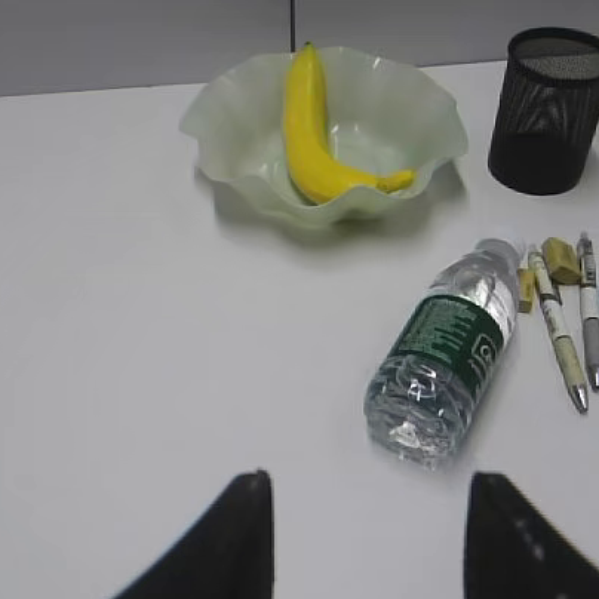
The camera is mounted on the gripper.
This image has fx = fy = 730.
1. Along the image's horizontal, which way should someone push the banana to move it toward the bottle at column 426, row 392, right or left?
right
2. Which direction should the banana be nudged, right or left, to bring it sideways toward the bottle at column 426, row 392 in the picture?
right
